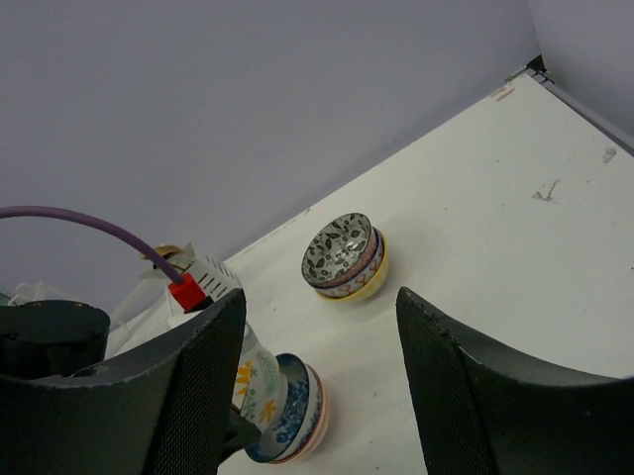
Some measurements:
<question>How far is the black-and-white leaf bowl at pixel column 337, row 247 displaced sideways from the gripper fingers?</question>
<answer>1.9 centimeters to the right</answer>
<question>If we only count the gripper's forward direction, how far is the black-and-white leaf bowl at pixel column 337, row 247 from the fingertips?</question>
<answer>roughly 27.6 centimeters</answer>
